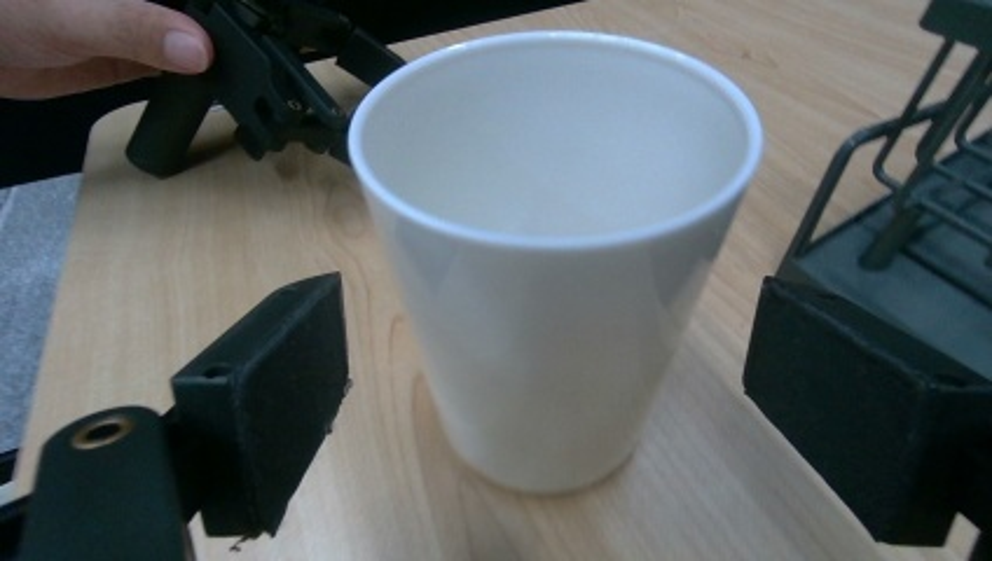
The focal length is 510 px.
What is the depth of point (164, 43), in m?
0.185
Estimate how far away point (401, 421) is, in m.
0.165
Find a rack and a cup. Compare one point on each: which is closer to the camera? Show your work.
Rack: at (908, 211), depth ~ 15.6 cm
Cup: at (555, 258), depth ~ 7.1 cm
Comparison: 7.1 < 15.6
Closer to the camera: cup
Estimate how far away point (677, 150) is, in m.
0.116
